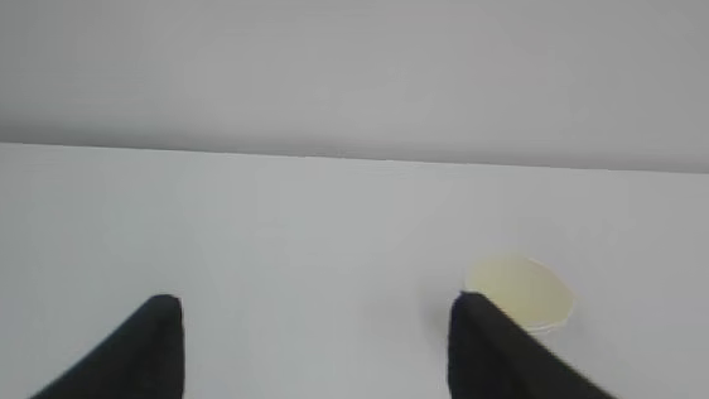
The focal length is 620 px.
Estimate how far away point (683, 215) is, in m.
0.65
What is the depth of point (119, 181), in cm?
64.6
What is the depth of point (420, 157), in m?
0.74
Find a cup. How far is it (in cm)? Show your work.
Location: (519, 293)
Opposite edges: (478, 260), (567, 319)
Size in pixels = sqrt((567 - 478)^2 + (319 - 260)^2) = 107 px
Real size ≈ 7.4 cm
Distance from the camera = focal length * real size / size in pixels = 620 * 7.4 / 107 = 42.9 cm
